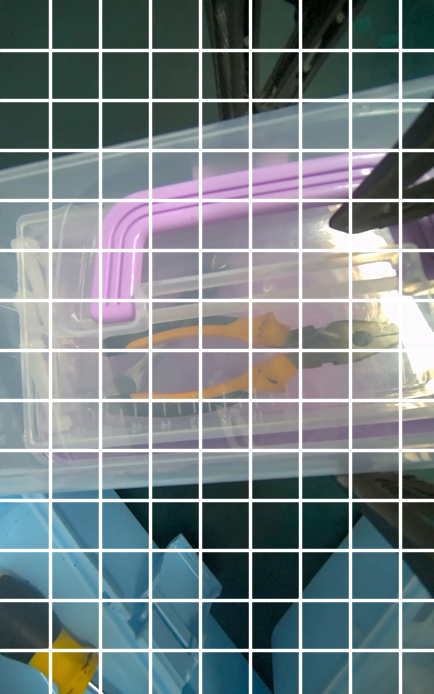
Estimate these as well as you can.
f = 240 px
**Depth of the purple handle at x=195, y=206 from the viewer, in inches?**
About 4.0 in

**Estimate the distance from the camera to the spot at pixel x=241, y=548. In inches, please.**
About 7.5 in

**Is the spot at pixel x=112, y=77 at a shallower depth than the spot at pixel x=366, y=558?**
No

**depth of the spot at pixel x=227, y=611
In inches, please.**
About 7.4 in

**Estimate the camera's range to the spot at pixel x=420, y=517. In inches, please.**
About 2.7 in

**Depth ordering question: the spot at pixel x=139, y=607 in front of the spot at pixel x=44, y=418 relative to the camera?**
No

